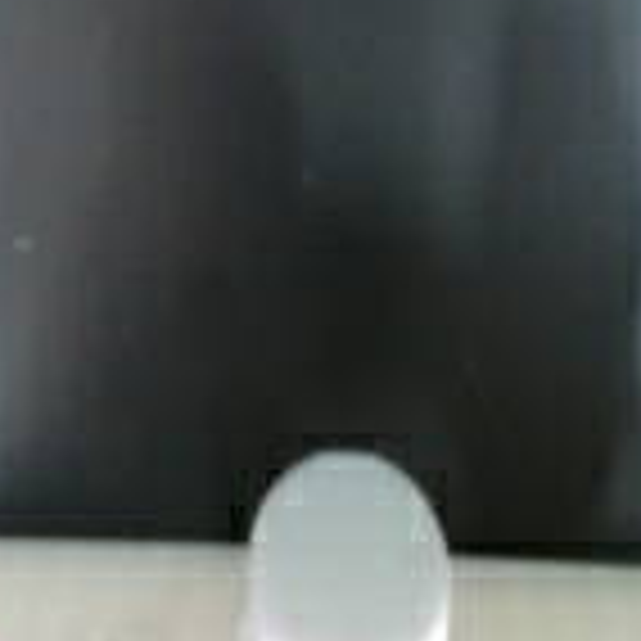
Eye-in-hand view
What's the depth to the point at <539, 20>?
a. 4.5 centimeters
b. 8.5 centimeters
b
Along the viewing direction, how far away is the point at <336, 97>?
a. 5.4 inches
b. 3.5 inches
b
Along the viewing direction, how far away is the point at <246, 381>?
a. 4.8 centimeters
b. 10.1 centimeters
b
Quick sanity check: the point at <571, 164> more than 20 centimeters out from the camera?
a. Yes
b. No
b
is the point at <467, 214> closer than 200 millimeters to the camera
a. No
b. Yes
b
